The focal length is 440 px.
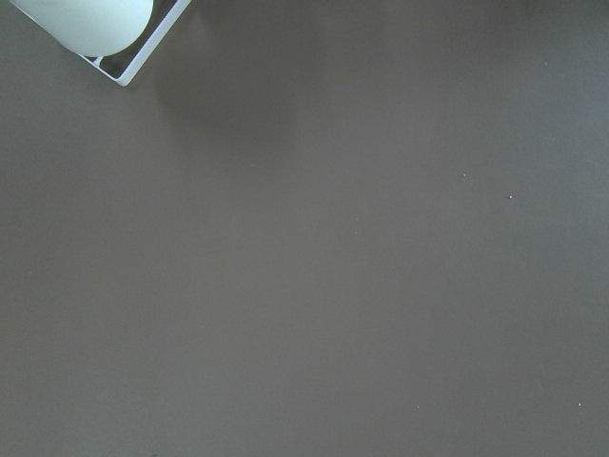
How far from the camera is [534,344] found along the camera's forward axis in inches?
14.33

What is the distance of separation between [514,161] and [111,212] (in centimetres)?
33.9

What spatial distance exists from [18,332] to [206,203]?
193 millimetres

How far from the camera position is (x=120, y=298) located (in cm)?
37.1

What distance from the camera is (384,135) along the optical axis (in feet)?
1.213

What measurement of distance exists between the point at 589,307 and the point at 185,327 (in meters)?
0.335

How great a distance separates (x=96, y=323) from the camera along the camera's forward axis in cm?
37.0

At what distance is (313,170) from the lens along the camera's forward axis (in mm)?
370

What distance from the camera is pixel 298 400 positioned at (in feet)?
1.201

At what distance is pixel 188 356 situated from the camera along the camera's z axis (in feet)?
1.209

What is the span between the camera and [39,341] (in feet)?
1.217

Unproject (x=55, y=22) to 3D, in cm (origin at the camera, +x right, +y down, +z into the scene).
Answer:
(-14.8, -12.4, 26.1)

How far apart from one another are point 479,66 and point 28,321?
0.435m

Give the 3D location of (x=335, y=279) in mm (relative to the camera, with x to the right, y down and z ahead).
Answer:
(25, 40, 368)

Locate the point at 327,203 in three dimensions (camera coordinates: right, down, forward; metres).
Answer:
(0.019, -0.023, 0.369)

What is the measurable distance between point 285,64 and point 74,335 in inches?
11.36

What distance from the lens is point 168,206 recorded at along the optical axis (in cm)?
37.2
